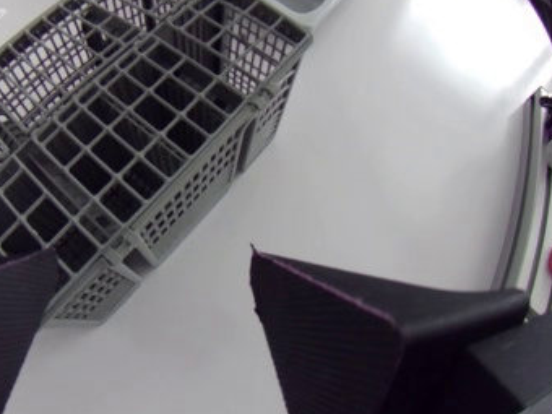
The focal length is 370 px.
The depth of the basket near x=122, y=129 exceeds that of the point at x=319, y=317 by 98 millimeters.
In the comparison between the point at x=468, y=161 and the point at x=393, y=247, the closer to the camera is the point at x=393, y=247.
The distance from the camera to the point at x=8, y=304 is 63 millimeters.
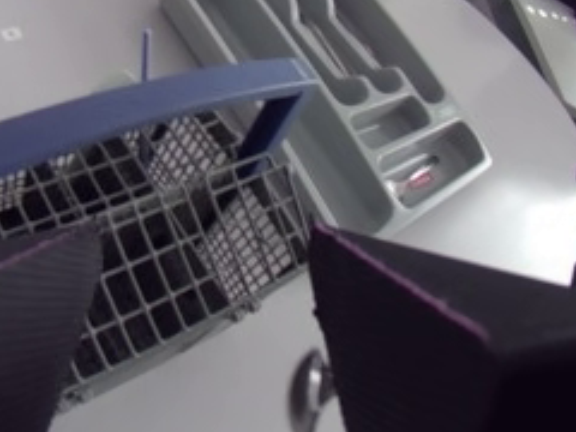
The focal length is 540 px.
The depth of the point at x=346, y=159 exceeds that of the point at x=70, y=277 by 424 millimeters.
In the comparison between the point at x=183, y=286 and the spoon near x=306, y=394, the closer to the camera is the point at x=183, y=286.
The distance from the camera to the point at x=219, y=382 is 377 millimeters.
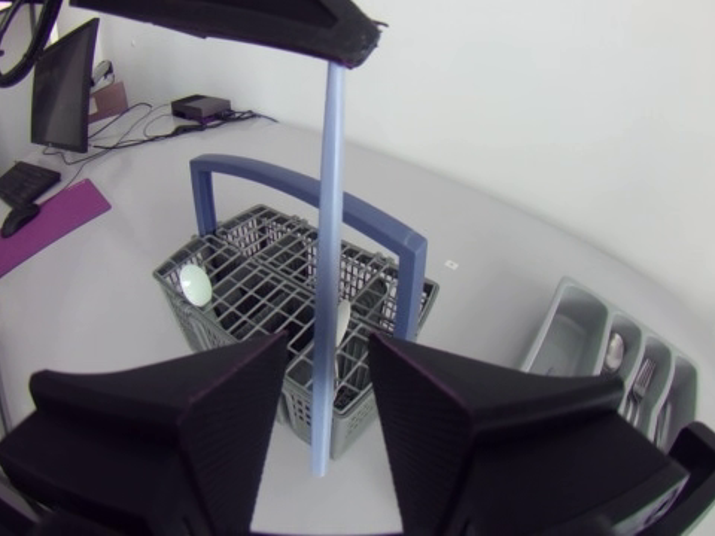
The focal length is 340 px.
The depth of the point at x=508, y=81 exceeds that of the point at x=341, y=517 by 290 millimeters.
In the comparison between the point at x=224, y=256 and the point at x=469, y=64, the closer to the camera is the point at x=224, y=256.
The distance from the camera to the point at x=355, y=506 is 244 millimeters.
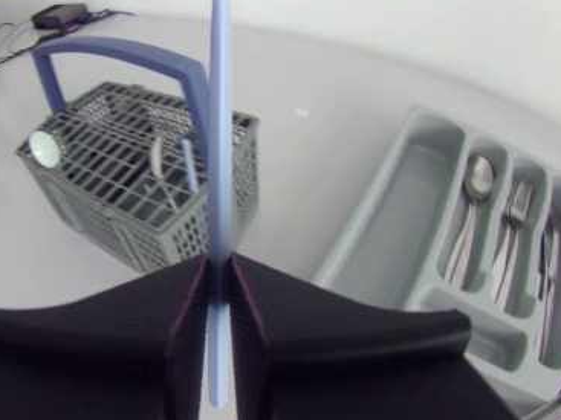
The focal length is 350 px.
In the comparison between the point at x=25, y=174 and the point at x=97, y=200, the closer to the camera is the point at x=97, y=200.
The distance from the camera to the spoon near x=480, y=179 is 395 millimeters.
